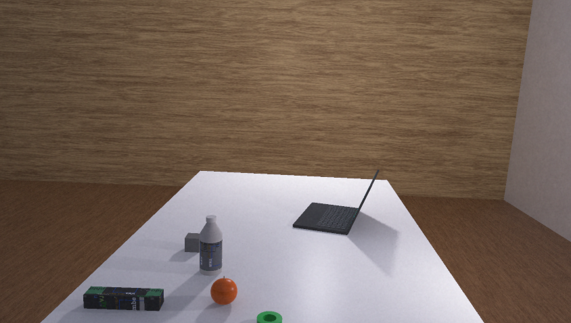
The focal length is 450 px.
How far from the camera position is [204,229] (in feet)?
4.225

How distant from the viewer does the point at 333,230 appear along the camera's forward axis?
1.671 metres

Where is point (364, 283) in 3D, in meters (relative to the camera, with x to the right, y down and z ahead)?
(0.228, 0.350, 1.291)

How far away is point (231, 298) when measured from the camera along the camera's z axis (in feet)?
3.700

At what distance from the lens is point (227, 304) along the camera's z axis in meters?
1.149

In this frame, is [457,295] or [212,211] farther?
[212,211]

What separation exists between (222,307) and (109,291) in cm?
28.1

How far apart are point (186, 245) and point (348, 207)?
77.4 centimetres

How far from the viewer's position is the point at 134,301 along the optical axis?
1099mm

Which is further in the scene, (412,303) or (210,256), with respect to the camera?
(210,256)

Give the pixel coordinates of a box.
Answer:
(123, 299)

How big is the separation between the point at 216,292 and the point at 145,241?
508 mm

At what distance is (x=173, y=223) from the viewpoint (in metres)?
1.709

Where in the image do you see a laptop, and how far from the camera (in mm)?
(330,216), 1818 mm

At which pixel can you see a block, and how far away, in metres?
(192, 242), 1.448 metres

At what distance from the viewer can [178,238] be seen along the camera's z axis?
156.1 cm

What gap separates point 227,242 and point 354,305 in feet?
1.768

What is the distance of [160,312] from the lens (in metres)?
1.100

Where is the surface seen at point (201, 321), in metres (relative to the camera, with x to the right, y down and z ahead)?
(-0.200, 0.380, 1.070)

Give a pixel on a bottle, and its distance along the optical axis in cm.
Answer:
(210, 248), 128.2 cm

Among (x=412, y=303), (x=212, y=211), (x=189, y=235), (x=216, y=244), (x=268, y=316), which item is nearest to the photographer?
(x=268, y=316)
